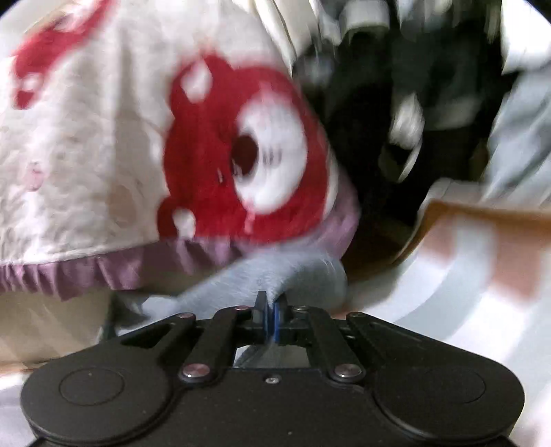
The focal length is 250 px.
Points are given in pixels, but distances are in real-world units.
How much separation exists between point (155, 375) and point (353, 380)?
0.156ft

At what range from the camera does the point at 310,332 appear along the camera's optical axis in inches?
3.19

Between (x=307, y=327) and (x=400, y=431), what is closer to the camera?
(x=400, y=431)

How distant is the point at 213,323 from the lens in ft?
0.269

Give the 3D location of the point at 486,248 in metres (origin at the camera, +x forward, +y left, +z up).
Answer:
(0.203, -0.239, -0.017)

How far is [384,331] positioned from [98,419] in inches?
3.28

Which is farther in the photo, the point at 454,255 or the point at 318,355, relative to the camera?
the point at 454,255

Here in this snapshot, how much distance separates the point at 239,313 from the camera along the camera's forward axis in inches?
3.67

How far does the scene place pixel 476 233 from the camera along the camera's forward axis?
21.9 cm

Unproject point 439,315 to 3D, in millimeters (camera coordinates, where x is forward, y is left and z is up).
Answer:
(197, -166, -80)

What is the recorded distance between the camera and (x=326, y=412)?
4.2 centimetres

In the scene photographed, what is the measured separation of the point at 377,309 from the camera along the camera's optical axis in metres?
0.238

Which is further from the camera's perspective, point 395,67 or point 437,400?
point 395,67

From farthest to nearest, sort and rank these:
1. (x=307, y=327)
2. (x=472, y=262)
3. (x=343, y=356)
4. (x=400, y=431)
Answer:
(x=472, y=262), (x=307, y=327), (x=343, y=356), (x=400, y=431)

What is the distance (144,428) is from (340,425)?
0.125ft

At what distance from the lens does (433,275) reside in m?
0.249

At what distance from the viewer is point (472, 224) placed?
0.226 meters

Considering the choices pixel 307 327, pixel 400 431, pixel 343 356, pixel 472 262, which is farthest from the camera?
pixel 472 262

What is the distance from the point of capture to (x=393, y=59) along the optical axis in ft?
0.706

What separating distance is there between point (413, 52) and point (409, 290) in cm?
26.8

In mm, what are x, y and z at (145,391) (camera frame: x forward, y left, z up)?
(44, 28, -35)

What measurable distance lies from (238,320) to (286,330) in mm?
18

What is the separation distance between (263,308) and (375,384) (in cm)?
6.2
